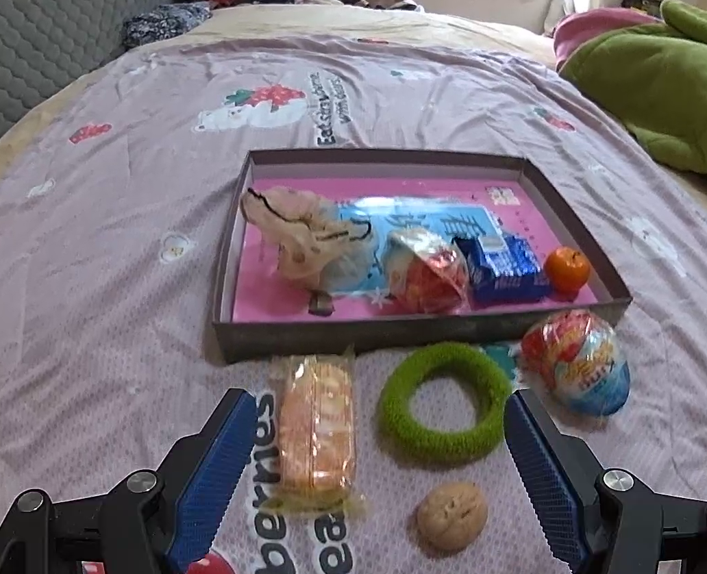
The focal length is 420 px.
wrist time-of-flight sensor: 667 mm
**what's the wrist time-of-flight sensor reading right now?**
it's reading 667 mm.

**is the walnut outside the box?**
yes, the walnut is outside the box.

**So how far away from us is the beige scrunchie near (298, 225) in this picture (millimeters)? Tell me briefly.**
About 264 mm.

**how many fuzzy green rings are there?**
there is one fuzzy green ring.

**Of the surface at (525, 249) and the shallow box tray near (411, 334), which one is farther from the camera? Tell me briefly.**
The surface at (525, 249), I'd say.

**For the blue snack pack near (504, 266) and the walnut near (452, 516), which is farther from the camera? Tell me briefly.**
Probably the blue snack pack.

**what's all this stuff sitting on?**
a bed with a pinkish printed sheet

